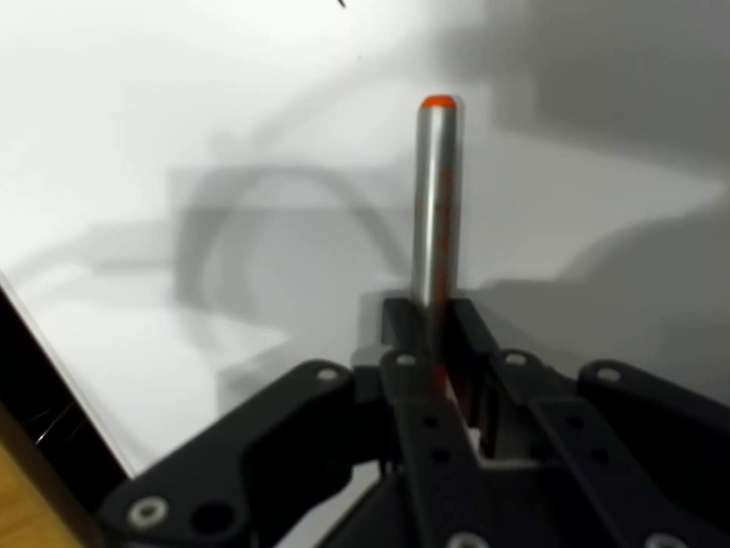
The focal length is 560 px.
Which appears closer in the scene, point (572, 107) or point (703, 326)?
point (572, 107)

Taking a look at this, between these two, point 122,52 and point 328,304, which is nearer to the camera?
point 122,52

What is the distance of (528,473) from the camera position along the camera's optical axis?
0.10m

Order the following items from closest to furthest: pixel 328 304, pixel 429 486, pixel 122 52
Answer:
pixel 429 486 < pixel 122 52 < pixel 328 304

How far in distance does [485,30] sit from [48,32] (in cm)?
11.6

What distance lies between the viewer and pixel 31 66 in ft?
0.47

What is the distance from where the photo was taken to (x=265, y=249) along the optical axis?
0.536 feet

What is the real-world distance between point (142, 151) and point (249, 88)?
3.5 centimetres

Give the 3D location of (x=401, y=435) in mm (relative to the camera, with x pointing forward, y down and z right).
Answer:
(94, 27, 6)

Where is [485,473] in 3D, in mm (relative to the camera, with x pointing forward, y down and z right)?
(94, 33, 20)

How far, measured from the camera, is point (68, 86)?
0.479ft

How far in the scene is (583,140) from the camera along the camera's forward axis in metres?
0.16

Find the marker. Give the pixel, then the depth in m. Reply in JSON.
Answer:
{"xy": [437, 198], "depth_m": 0.158}

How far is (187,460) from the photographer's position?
92mm

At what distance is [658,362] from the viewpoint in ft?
0.61

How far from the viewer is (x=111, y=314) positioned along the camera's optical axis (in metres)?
0.16

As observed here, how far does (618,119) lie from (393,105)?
0.06 meters

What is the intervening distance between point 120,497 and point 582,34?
156 millimetres
